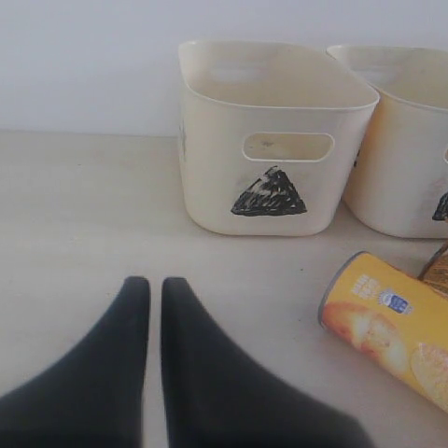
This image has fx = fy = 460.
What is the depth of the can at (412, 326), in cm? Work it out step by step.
True span ~ 6.1 cm
Edges: (384, 369), (437, 292)
Span in the image = sqrt((437 - 384)**2 + (369 - 292)**2) = 93 px
Depth = focal length * true span / span in the image = 460 * 6.1 / 93 = 30.2 cm
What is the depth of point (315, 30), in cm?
58.4
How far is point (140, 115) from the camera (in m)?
0.639
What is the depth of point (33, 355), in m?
0.318
